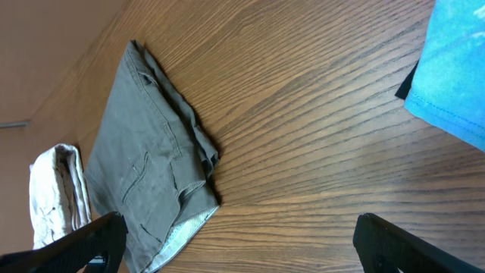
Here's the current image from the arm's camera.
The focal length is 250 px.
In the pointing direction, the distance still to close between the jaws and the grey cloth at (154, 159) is 10.0 in.
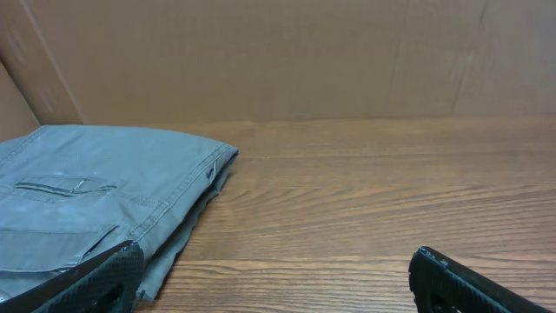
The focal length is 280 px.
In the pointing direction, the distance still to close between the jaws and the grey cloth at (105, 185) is 7.6 in.
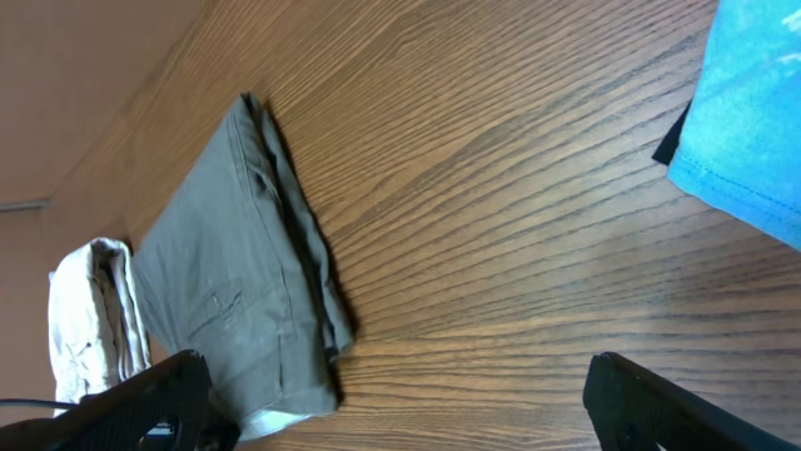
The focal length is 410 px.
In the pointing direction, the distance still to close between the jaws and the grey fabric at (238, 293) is 10.3 in.
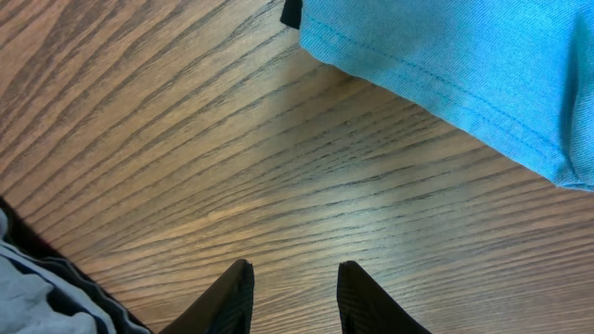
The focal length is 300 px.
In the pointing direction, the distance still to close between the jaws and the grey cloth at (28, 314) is 3.0 in.
